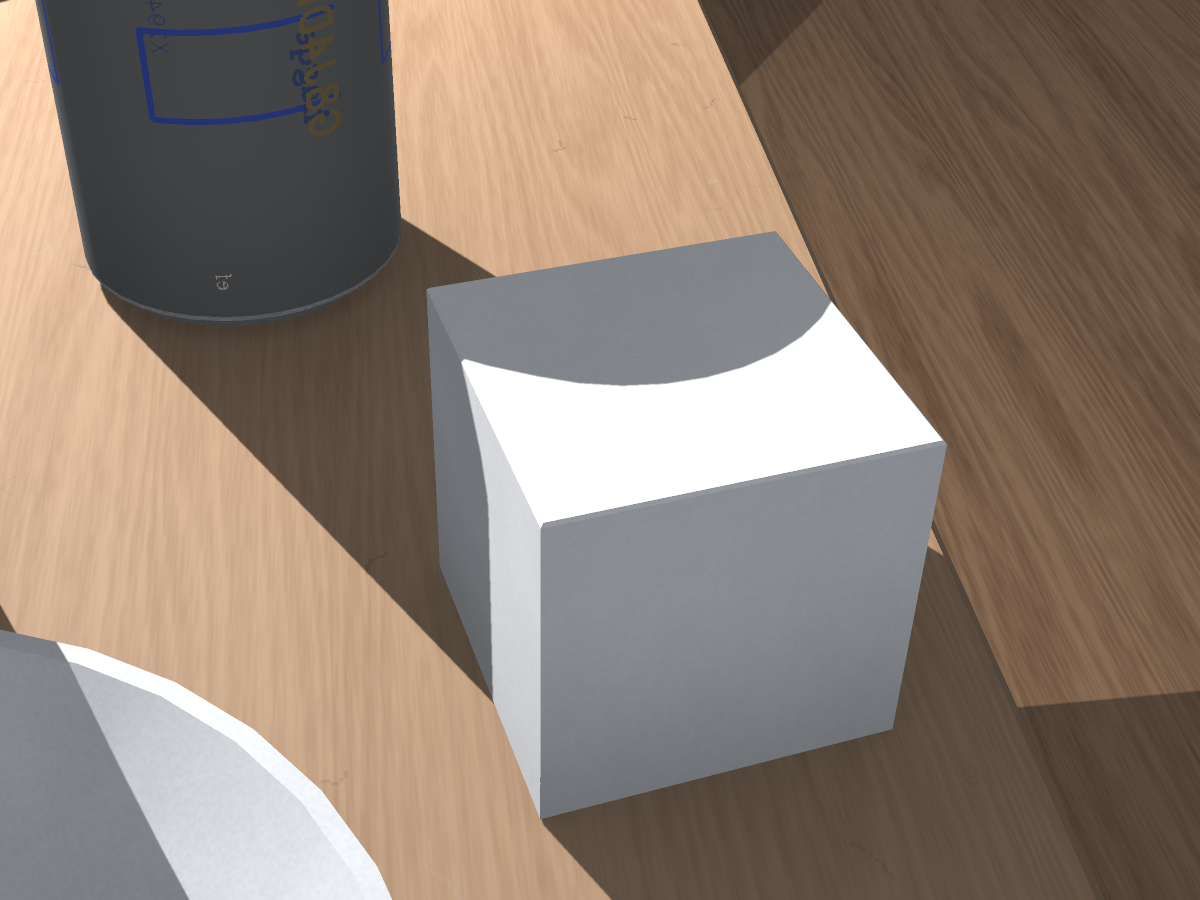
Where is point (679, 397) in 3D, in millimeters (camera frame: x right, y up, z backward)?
(11, 7, -230)

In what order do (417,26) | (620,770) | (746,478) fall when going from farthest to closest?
(417,26) > (620,770) > (746,478)

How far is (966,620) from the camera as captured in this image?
27.8 cm

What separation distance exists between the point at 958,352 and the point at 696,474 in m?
1.82

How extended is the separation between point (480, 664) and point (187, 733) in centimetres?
5.4

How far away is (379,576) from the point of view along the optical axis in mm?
283

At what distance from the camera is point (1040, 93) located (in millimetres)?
2524

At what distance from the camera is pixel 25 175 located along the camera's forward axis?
38.5cm

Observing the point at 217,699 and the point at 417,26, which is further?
the point at 417,26

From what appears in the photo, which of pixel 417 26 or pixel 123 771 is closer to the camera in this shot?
pixel 123 771

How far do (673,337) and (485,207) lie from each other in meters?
0.15

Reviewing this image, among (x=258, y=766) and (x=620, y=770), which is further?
(x=620, y=770)

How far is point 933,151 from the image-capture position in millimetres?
2376

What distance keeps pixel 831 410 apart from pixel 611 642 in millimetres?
43

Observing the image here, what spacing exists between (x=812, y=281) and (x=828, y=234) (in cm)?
197.5

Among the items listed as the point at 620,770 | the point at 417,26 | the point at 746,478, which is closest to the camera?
the point at 746,478

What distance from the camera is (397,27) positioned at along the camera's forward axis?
0.45 meters

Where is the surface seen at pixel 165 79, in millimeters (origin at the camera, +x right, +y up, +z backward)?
(-77, 66, -302)

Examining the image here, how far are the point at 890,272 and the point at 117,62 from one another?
6.183ft

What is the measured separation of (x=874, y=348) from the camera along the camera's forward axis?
1.99m

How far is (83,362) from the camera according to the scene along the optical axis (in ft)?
1.08

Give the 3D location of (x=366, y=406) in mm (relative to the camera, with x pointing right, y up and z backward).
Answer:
(-44, 8, -320)

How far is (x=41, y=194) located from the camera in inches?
14.90
